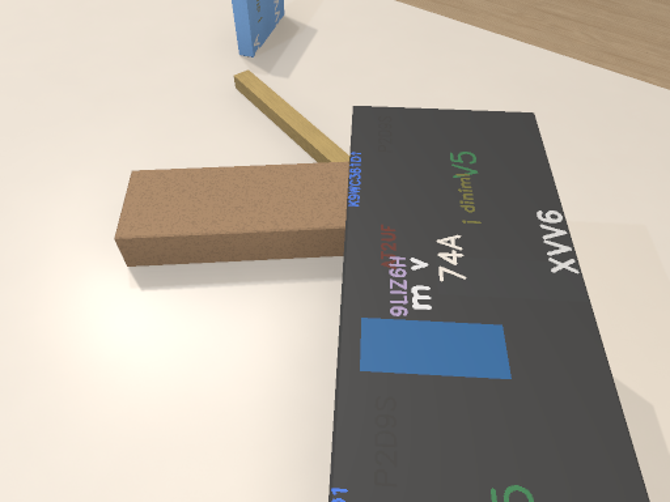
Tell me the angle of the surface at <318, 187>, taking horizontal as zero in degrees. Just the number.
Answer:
0
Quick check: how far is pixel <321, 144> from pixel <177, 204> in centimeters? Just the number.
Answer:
10.2
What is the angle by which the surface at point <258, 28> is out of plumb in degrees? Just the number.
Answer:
0
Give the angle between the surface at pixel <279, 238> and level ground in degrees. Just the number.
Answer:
90
